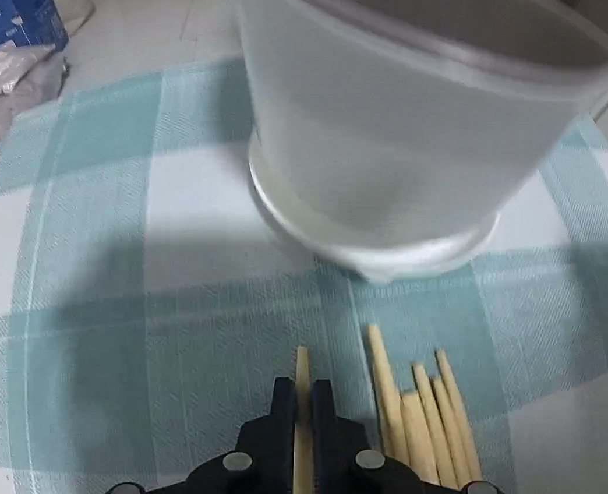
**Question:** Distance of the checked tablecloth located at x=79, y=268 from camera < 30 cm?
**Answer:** Yes.

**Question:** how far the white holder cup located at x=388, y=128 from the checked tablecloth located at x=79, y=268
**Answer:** 138 mm.

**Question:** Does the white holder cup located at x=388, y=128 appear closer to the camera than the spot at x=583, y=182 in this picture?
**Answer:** Yes.

